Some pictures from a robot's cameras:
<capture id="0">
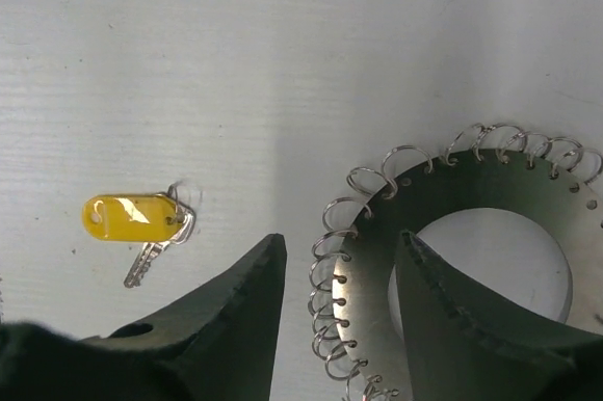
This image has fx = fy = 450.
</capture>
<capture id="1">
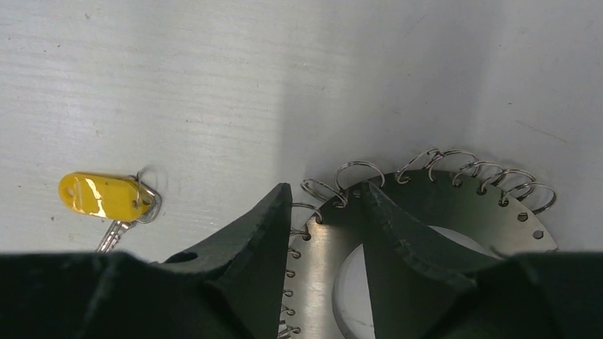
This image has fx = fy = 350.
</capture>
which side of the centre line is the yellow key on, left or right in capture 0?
left
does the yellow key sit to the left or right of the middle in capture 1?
left
